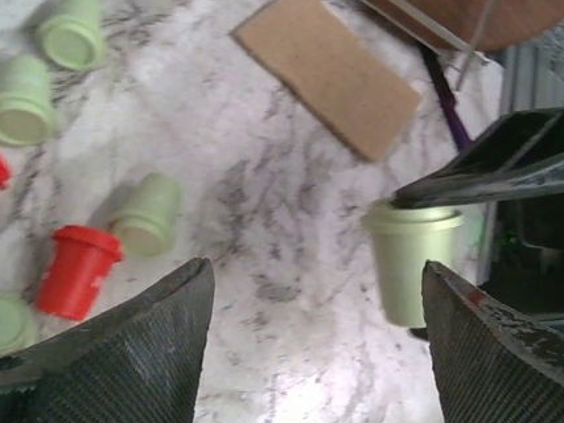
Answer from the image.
> How far apart are the spot at (x=157, y=189) and the spot at (x=163, y=384) in real space, point to point?
0.200 meters
> Does the spot at (x=169, y=79) or the spot at (x=163, y=384) sit farther from the camera?
The spot at (x=169, y=79)
> What distance is there between the spot at (x=531, y=354) and the spot at (x=284, y=53)?
0.367 meters
> How far does the camera sit from the spot at (x=531, y=354)?
0.077 meters
> Need depth of the spot at (x=350, y=422) from the camera.
0.321 meters
> How much further from the camera does the spot at (x=284, y=53) appear to be than the spot at (x=157, y=189)?
0.114 meters
